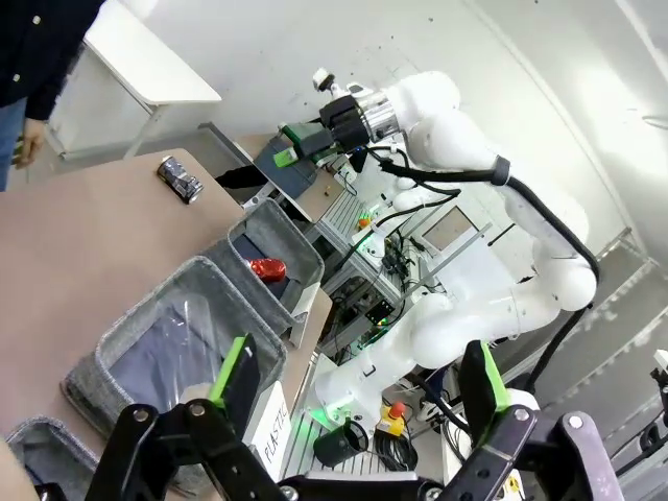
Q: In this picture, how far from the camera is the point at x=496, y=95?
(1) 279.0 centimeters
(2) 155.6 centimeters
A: (1) 279.0 centimeters
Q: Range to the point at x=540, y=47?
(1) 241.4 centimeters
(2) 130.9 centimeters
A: (1) 241.4 centimeters
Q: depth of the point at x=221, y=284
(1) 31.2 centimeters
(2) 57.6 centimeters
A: (2) 57.6 centimeters
